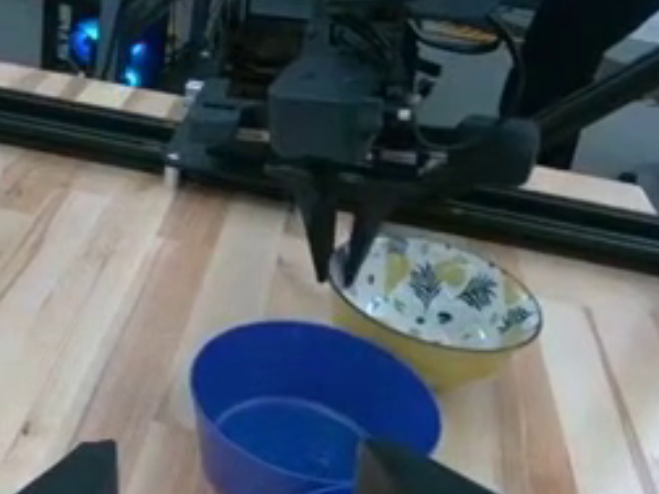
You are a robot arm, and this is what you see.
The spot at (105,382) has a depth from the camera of 45 cm.
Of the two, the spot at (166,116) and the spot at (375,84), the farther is the spot at (166,116).
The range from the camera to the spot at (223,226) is 64 cm.
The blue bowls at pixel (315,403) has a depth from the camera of 46 cm.
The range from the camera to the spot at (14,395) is 42 cm.
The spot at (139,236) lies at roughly 60 cm from the camera.
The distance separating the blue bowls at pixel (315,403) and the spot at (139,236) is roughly 21 cm.
